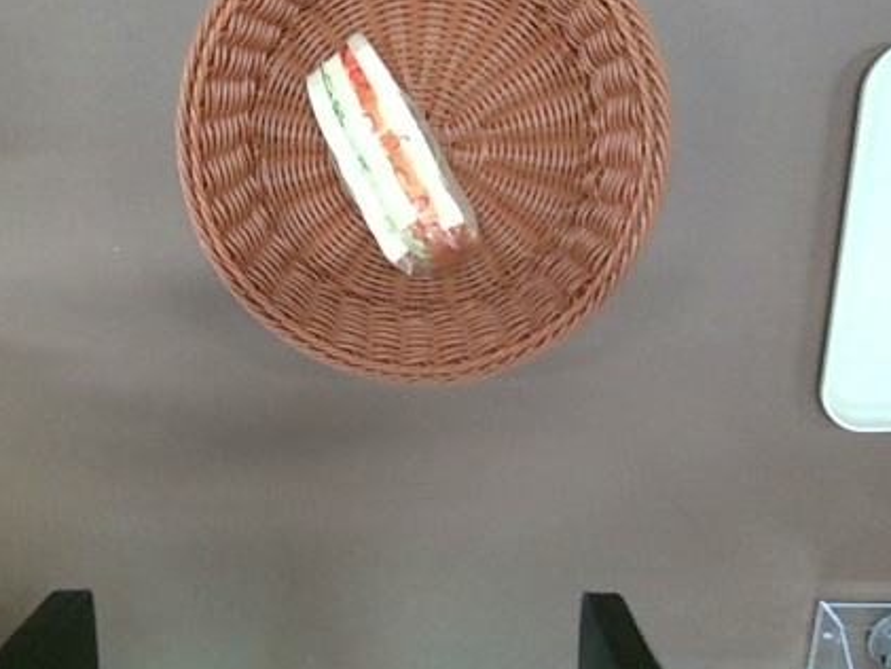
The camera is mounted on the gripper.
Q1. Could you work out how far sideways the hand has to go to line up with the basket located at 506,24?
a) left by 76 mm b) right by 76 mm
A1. b

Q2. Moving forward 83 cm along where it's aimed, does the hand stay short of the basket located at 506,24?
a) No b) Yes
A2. a

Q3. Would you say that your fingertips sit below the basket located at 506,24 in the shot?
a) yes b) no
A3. a

